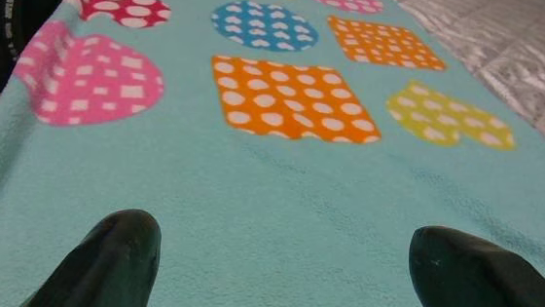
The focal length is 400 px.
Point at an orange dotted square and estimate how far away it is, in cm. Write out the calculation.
Position in the image: (294, 97)
Endpoints: (219, 93), (366, 109)
Size in pixels = sqrt((366 - 219)^2 + (109 - 93)^2) = 148 px
Real size ≈ 13.7 cm
Depth = focal length * real size / size in pixels = 400 * 13.7 / 148 = 37.0 cm
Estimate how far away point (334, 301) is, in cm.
21.0
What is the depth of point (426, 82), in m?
0.451
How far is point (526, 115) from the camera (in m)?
0.452
